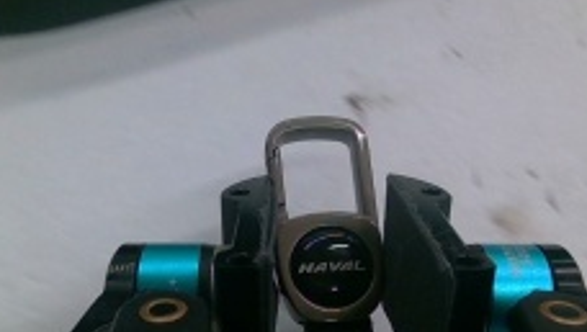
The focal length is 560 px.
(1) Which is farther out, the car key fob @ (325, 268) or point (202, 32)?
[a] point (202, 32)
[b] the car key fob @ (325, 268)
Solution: [a]
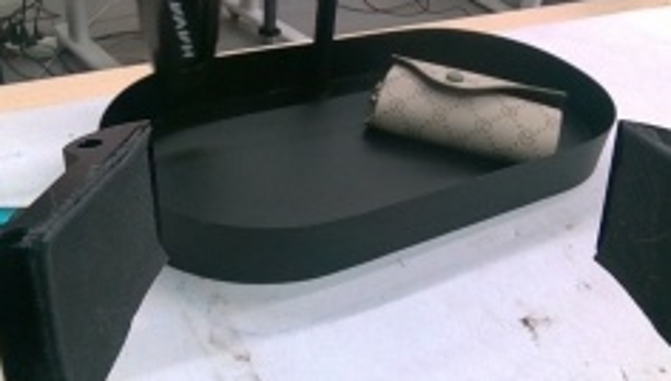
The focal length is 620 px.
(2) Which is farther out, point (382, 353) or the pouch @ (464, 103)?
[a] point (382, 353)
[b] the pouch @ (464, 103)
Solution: [b]
